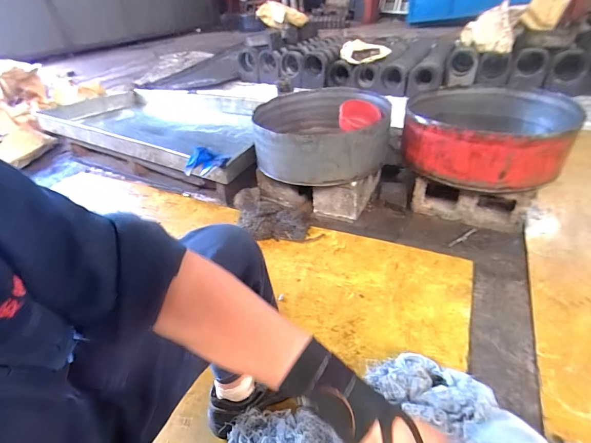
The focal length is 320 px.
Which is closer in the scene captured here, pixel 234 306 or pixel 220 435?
pixel 234 306

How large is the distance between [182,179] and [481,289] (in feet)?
4.314

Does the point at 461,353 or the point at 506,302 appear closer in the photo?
the point at 461,353

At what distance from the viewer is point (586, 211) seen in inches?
47.02

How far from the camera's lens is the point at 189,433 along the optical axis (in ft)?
2.362

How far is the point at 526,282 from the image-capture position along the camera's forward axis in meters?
0.964

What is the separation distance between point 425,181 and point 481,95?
1.585 feet

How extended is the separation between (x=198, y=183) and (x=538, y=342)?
1.334 m

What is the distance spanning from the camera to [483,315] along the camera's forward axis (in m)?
0.901

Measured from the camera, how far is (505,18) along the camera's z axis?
7.066 feet

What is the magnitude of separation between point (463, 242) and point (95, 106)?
2570 millimetres

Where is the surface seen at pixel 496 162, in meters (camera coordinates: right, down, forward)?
(0.612, -0.179, 0.984)

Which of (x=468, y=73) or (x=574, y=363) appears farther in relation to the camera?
(x=468, y=73)

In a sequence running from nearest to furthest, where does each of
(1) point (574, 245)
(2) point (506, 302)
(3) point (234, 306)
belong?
1. (3) point (234, 306)
2. (2) point (506, 302)
3. (1) point (574, 245)

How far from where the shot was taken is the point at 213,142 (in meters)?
1.810

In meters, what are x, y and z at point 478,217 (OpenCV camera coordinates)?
(0.668, -0.014, 1.176)

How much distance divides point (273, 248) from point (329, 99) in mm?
773

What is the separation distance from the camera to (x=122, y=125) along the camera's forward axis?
6.931ft

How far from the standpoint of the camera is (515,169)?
987 mm

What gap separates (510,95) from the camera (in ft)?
4.041

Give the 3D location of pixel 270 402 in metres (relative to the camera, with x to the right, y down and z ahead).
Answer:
(-0.057, 0.418, 0.746)

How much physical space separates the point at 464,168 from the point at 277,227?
67.6cm

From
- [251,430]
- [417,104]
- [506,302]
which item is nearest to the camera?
[251,430]
